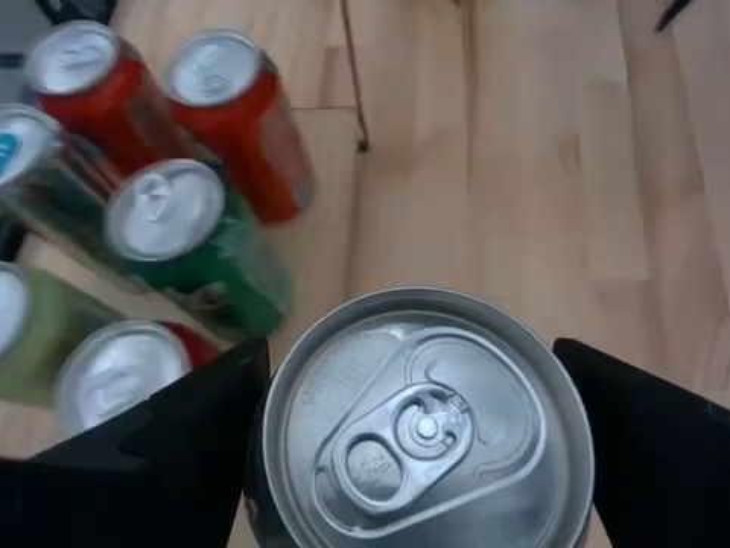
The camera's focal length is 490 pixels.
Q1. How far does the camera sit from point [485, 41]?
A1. roughly 0.469 metres

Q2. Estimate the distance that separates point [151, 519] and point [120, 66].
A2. roughly 0.279 metres

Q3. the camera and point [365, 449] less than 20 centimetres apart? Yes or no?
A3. yes

